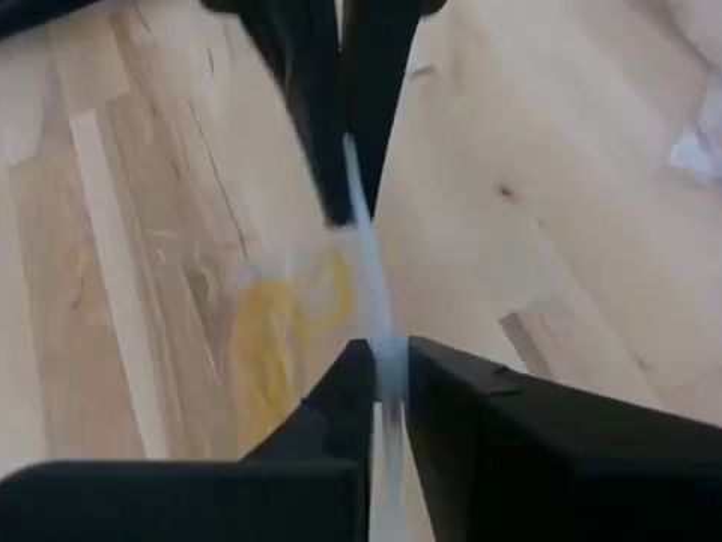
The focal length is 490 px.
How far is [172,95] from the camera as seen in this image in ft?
0.995

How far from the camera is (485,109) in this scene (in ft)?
0.917

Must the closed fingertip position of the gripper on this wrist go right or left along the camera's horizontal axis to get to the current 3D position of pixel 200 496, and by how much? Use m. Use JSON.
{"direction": "left", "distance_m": 0.017}

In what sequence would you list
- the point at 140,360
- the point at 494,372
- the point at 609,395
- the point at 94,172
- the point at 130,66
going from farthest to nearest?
the point at 130,66
the point at 94,172
the point at 140,360
the point at 609,395
the point at 494,372

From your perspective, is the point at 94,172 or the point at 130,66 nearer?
the point at 94,172

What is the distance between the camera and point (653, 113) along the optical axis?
0.270 meters

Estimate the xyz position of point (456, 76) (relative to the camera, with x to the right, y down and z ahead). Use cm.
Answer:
(5.6, -11.5, 29.1)

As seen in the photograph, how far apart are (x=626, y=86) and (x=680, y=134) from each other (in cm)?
4.0

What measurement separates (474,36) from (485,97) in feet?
0.155

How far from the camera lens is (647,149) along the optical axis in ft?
0.858

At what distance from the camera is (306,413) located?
0.072 m

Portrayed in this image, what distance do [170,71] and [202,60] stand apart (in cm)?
2.2

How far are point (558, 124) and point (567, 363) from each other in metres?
0.132

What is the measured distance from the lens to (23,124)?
0.305m

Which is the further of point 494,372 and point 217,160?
point 217,160

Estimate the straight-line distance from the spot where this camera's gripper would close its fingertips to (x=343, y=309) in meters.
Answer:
0.133

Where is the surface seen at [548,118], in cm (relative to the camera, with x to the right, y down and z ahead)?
(10.3, -8.4, 27.4)

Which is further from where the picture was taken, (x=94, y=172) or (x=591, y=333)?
(x=94, y=172)

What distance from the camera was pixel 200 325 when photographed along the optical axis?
244 mm

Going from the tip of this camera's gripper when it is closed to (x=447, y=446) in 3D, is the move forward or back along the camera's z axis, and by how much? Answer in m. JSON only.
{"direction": "back", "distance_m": 0.047}

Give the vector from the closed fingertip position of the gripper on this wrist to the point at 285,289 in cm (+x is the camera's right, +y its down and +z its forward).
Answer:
(-4.4, -0.9, 13.8)

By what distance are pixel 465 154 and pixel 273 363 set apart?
15.1cm

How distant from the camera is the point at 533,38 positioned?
297 mm

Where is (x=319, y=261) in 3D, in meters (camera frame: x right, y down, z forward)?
(-0.022, -0.005, 0.253)

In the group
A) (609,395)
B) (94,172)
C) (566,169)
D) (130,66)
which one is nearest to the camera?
(609,395)

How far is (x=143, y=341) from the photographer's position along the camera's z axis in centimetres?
24.3
